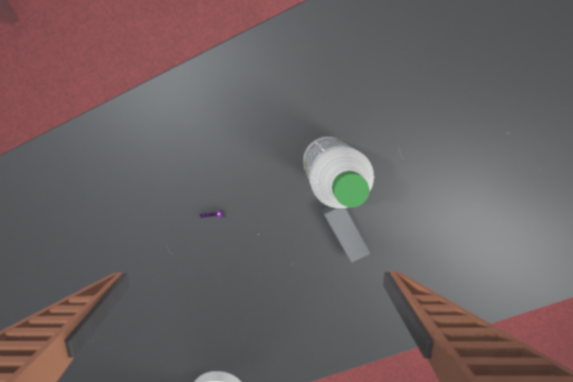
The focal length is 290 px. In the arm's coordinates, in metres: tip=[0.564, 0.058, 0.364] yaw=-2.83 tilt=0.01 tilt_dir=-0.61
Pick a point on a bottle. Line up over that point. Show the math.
Bottle: at (337, 173)
Going straight down, the gripper lands at: (271, 153)
Offset right in the picture ≈ 0.063 m
Offset up in the picture ≈ 0.001 m
Picture right, in the arm's axes = (cos(yaw), sin(yaw)) = (cos(-2.83), sin(-2.83)) = (-0.952, -0.307)
Picture up, in the arm's axes = (-sin(yaw), cos(yaw)) = (0.307, -0.952)
Move = offset right × picture right + offset up × picture up = 0.063 × (-0.952, -0.307) + 0.001 × (0.307, -0.952) = (-0.060, -0.020) m
New position = tip + move = (0.564, 0.058) + (-0.060, -0.020) = (0.504, 0.038) m
Distance to move = √((-0.060)² + (-0.020)²) = 0.063 m
Lined up already (within 0.02 m)? 0.063 ≥ 0.02, so no
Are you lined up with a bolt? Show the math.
Bolt: at (214, 214)
Going straight down, the gripper lands at: (271, 153)
Offset right in the picture ≈ -0.079 m
Offset up in the picture ≈ -0.080 m
Picture right, in the arm's axes = (cos(yaw), sin(yaw)) = (cos(-2.83), sin(-2.83)) = (-0.952, -0.307)
Picture up, in the arm's axes = (-sin(yaw), cos(yaw)) = (0.307, -0.952)
Move = offset right × picture right + offset up × picture up = -0.079 × (-0.952, -0.307) + (-0.080) × (0.307, -0.952) = (0.051, 0.100) m
New position = tip + move = (0.564, 0.058) + (0.051, 0.100) = (0.615, 0.158) m
Distance to move = √(0.051² + 0.100²) = 0.112 m
Lined up (within 0.02 m)? 0.112 ≥ 0.02, so no
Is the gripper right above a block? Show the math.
Block: at (346, 233)
Going straight down, the gripper lands at: (271, 153)
Offset right in the picture ≈ 0.096 m
Offset up in the picture ≈ -0.104 m
Picture right, in the arm's axes = (cos(yaw), sin(yaw)) = (cos(-2.83), sin(-2.83)) = (-0.952, -0.307)
Picture up, in the arm's axes = (-sin(yaw), cos(yaw)) = (0.307, -0.952)
Move = offset right × picture right + offset up × picture up = 0.096 × (-0.952, -0.307) + (-0.104) × (0.307, -0.952) = (-0.123, 0.070) m
New position = tip + move = (0.564, 0.058) + (-0.123, 0.070) = (0.441, 0.128) m
Distance to move = √((-0.123)² + 0.070²) = 0.142 m
Lined up (within 0.02 m)? 0.142 ≥ 0.02, so no
